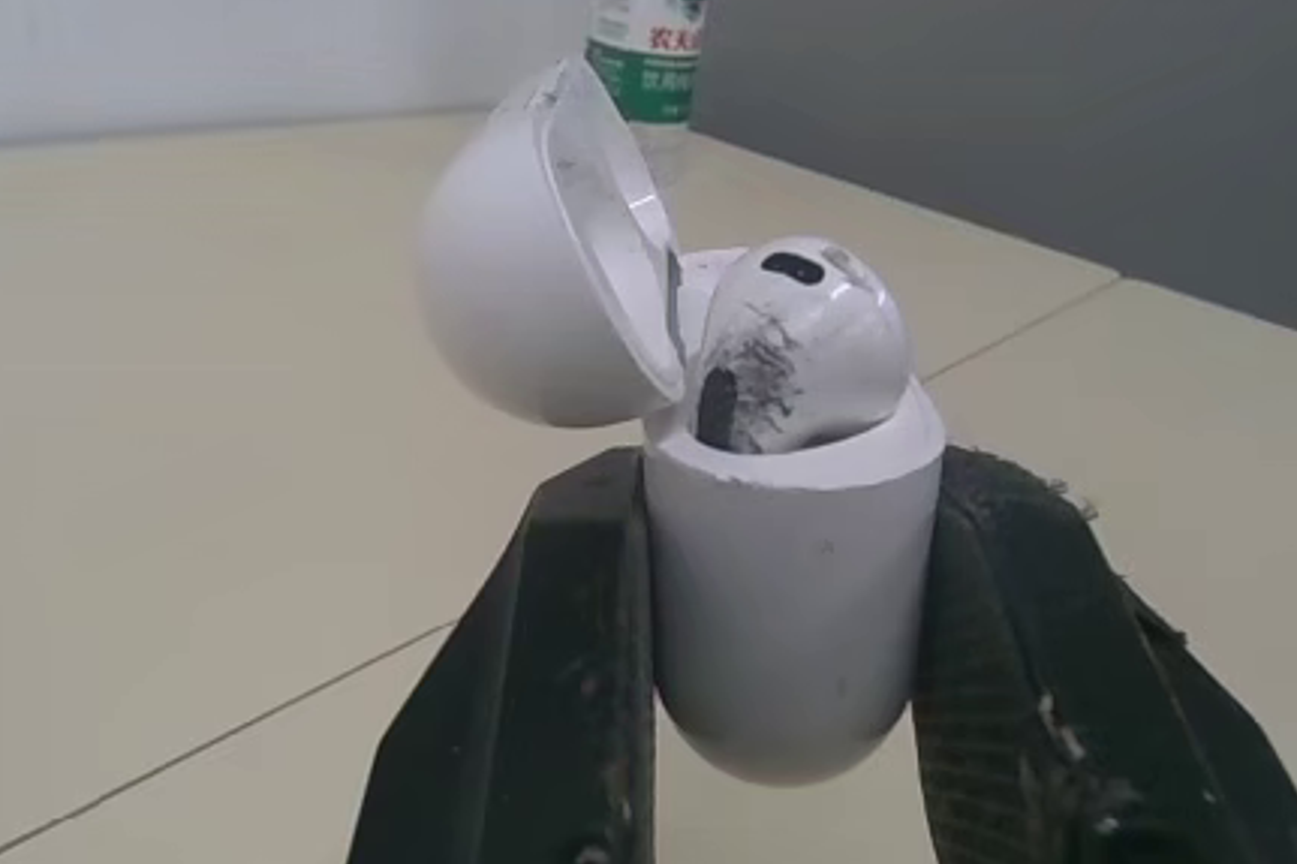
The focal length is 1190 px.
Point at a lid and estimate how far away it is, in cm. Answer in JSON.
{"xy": [519, 251], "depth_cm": 7.3}
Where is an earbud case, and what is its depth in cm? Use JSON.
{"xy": [783, 627], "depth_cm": 7.7}
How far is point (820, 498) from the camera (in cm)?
7.3
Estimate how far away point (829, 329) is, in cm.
7.6
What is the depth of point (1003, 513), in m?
0.08
